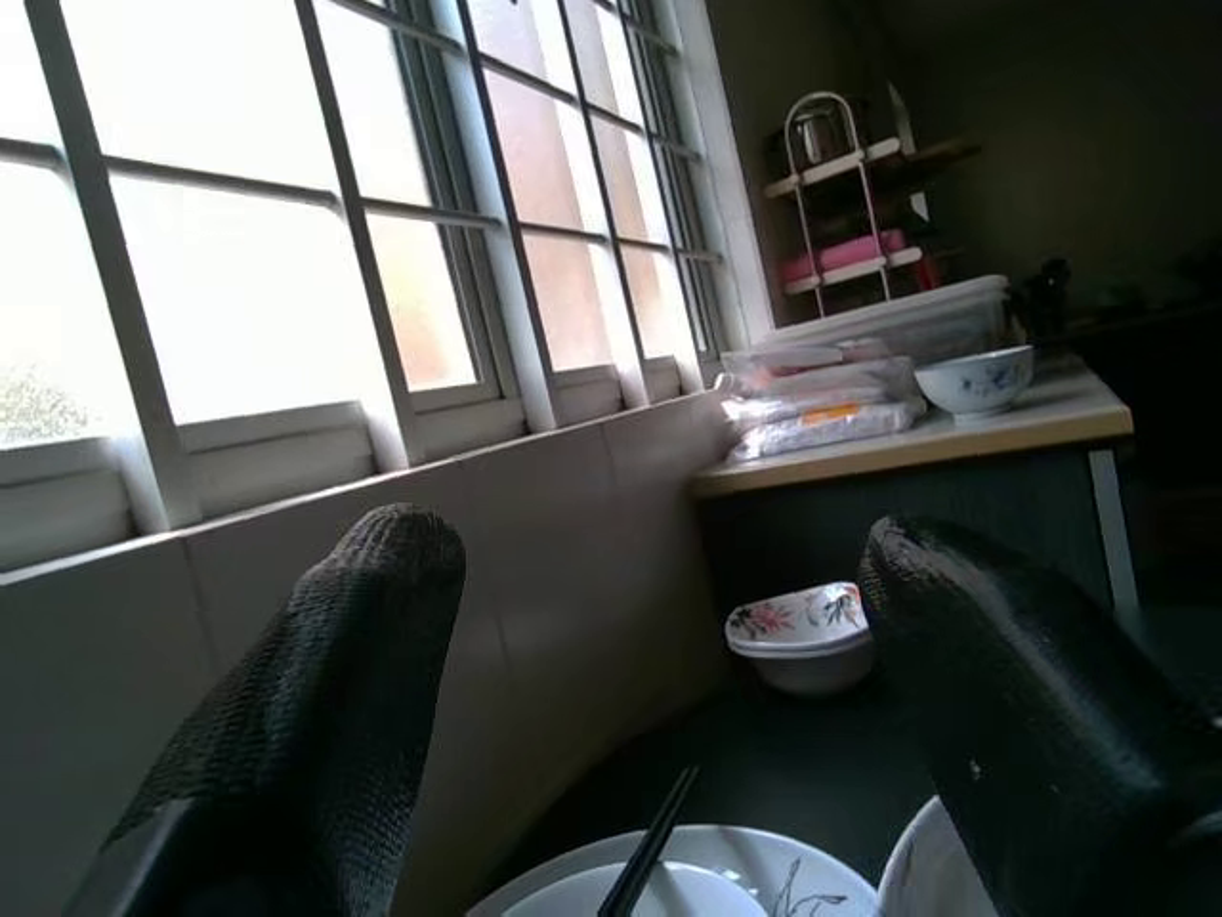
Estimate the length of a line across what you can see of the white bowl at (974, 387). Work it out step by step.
Physical size ≈ 10.1 cm
Opposite edges: (928, 397), (1031, 376)
Size in the image = √((1031 − 928)² + (397 − 376)²) = 105 px
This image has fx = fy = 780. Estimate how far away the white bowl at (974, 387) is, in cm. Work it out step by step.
Distance from the camera = focal length × physical size / size in the image = 780 × 10.1 / 105 = 75.0 cm
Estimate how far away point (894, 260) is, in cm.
117.3
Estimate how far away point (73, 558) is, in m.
0.34
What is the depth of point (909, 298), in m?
1.05
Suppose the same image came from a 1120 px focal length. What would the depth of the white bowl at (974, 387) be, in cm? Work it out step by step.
Distance from the camera = focal length × physical size / size in the image = 1120 × 10.1 / 105 = 107.7 cm
